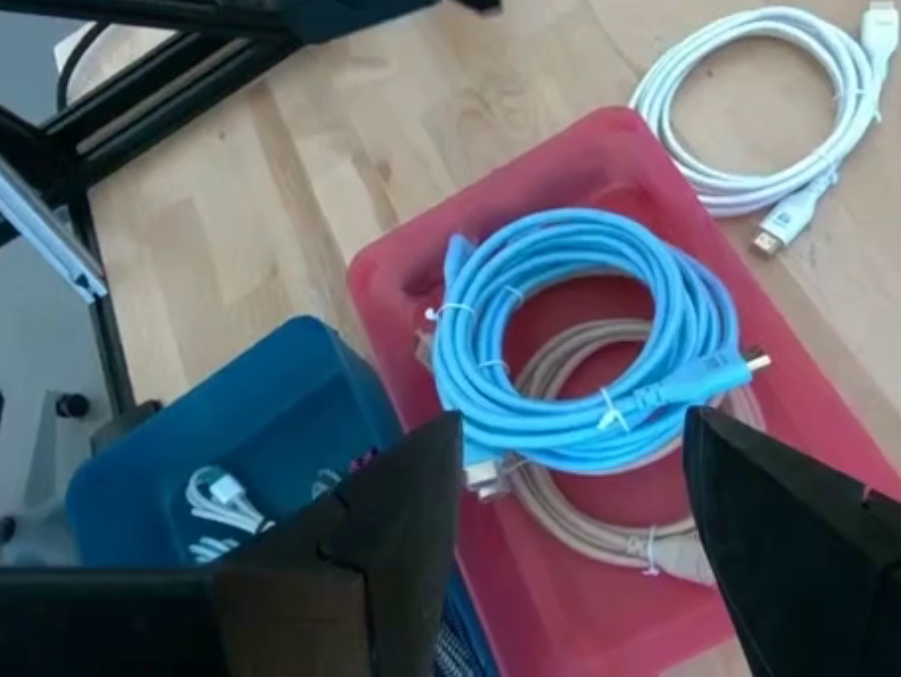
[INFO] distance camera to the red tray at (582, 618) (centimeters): 33.4
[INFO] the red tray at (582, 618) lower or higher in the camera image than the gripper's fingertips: lower
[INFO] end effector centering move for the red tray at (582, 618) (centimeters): right: 2.7 / down: 20.6
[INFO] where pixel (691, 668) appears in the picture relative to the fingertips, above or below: below
